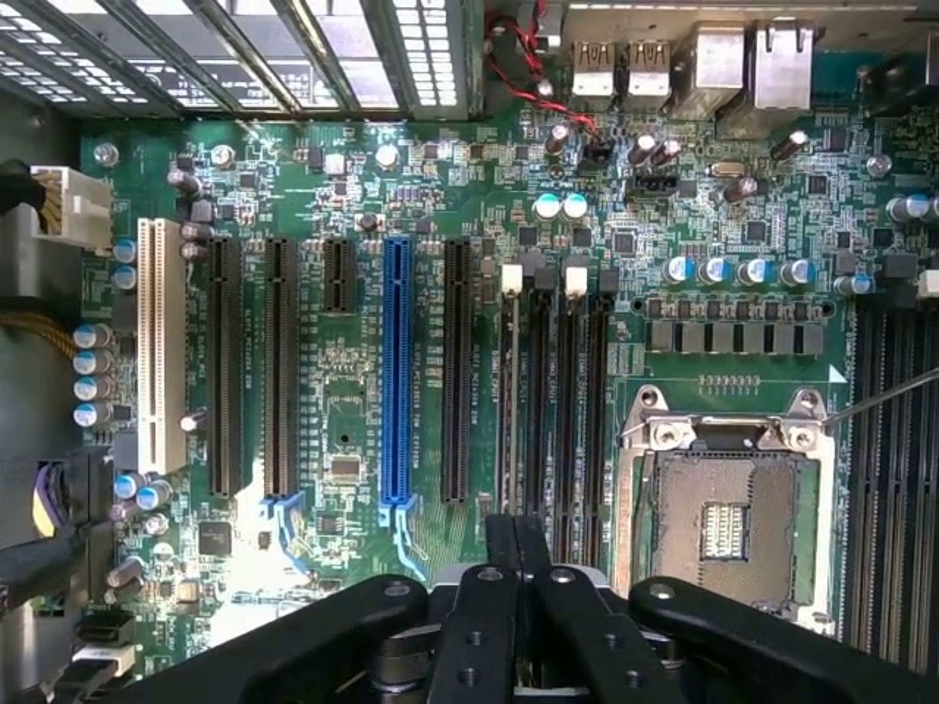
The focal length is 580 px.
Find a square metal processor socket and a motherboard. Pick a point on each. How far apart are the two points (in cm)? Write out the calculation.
Square metal processor socket: at (719, 514), depth: about 20.2 cm
Motherboard: at (345, 368), depth: about 20.5 cm
Gap in the image plane: about 14.1 cm
Depth gap = 20.5 - 20.2 = 0.3 cm
Distance = sqrt(gap in the image plane^2 + depth gap^2) = sqrt(14.1^2 + 0.3^2) = 14.1 cm
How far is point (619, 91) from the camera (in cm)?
19.3
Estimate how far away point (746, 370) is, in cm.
20.1
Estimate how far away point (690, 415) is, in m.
0.201
